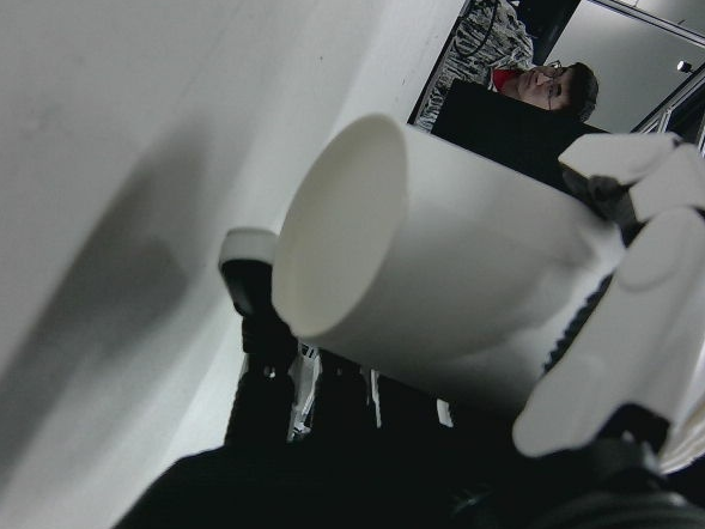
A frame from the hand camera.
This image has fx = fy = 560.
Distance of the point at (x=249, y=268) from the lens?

roughly 13.6 cm

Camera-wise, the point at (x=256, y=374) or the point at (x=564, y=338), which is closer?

the point at (x=564, y=338)

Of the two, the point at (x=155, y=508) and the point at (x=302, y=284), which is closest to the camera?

the point at (x=155, y=508)

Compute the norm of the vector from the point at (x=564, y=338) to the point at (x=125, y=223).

roughly 9.2 cm

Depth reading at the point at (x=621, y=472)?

roughly 7.7 cm

